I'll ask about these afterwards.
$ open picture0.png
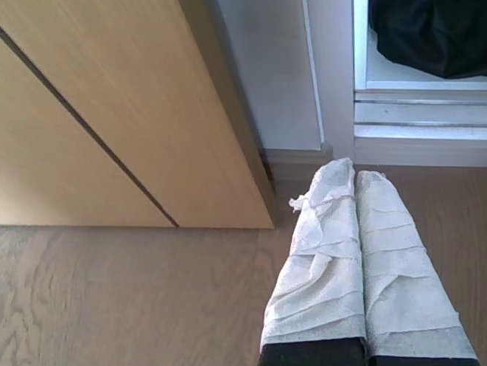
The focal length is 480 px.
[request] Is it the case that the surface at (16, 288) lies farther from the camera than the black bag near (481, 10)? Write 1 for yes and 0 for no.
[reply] 1
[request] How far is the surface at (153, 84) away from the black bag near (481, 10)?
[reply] about 55.0 cm
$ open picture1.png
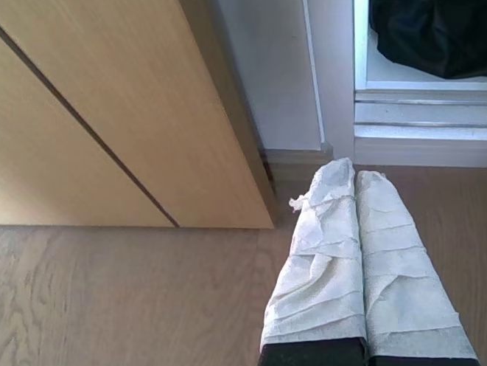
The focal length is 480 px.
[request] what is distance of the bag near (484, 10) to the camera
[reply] about 70.8 cm
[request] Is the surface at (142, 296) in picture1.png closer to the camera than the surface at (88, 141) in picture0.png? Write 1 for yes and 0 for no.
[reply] 0
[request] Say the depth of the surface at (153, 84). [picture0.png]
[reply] about 44.7 cm
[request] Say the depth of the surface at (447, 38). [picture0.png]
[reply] about 67.6 cm
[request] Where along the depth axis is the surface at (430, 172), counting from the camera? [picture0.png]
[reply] about 77.2 cm
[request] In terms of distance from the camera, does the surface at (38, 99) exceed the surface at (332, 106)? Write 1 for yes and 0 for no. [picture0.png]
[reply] 0
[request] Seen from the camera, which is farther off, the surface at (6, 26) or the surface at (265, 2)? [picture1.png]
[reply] the surface at (265, 2)
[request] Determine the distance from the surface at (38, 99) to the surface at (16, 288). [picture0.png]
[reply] about 45.6 cm
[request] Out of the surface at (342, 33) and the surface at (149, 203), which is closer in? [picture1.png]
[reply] the surface at (342, 33)
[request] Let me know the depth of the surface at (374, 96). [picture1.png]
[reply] about 77.9 cm
